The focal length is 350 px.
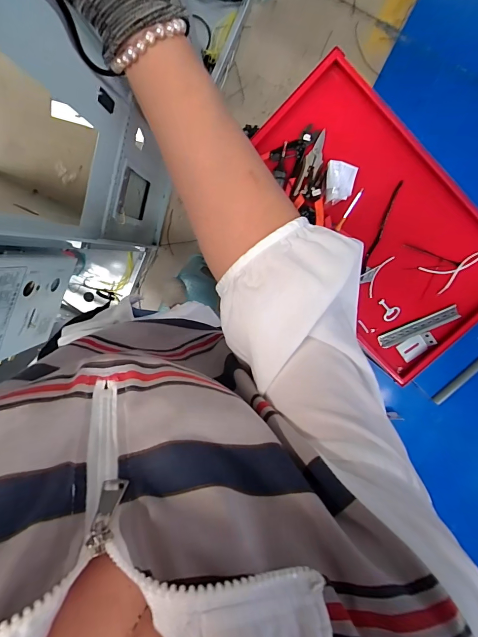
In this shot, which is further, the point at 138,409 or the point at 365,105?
the point at 365,105

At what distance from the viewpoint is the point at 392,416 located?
1883 mm

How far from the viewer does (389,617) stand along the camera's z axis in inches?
5.69

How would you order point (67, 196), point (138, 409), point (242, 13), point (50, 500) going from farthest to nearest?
1. point (67, 196)
2. point (242, 13)
3. point (138, 409)
4. point (50, 500)

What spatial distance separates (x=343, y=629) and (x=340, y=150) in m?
0.862

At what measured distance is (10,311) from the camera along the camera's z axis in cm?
78.5

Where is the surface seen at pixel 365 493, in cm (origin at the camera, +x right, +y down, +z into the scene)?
(6.6, 9.1, 18.0)

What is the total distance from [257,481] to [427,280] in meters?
0.824

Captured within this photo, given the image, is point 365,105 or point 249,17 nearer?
point 365,105

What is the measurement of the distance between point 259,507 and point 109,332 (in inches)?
10.03

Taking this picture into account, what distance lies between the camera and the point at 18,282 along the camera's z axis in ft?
2.512

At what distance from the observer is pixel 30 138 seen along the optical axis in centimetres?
162.3

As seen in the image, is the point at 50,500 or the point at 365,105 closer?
the point at 50,500

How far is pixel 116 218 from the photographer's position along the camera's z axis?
117.1 centimetres

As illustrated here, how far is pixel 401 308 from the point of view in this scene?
88.6 centimetres

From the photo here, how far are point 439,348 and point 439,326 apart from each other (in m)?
0.057

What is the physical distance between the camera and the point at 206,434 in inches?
8.04

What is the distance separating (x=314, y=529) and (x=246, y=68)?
1.822 meters

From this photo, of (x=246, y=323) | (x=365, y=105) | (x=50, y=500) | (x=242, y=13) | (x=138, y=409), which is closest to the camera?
(x=50, y=500)

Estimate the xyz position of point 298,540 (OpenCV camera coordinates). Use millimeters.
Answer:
(28, 107, 166)

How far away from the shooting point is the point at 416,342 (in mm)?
908

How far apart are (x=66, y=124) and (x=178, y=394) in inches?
72.37

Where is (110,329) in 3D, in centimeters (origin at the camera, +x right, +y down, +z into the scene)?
(-13.8, 1.2, 37.1)
